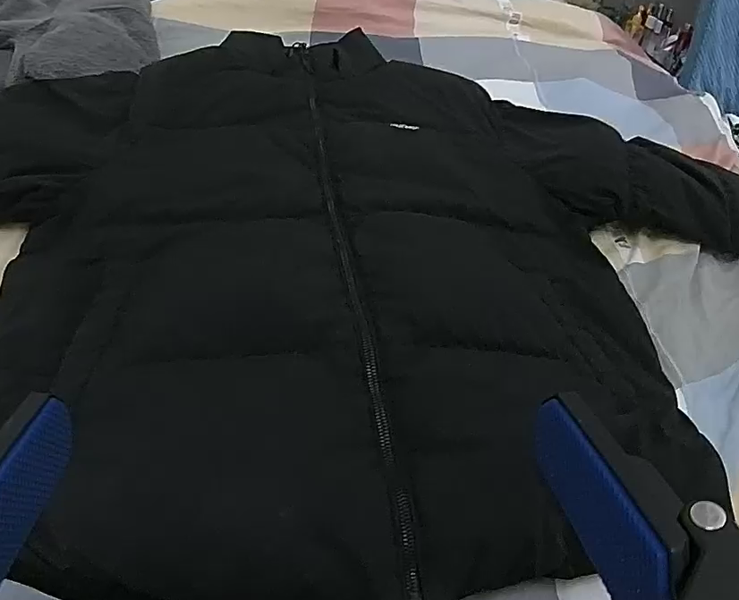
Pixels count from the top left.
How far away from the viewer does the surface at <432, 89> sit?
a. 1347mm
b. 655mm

b.

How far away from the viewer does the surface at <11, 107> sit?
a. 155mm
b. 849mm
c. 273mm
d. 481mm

d.

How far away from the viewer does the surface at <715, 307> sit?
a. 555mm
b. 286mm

a.

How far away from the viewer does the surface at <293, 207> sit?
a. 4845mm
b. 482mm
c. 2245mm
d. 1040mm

b.

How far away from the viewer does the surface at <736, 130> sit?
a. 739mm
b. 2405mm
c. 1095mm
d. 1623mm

c.

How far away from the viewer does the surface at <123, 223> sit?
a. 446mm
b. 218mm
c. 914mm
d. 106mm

a.

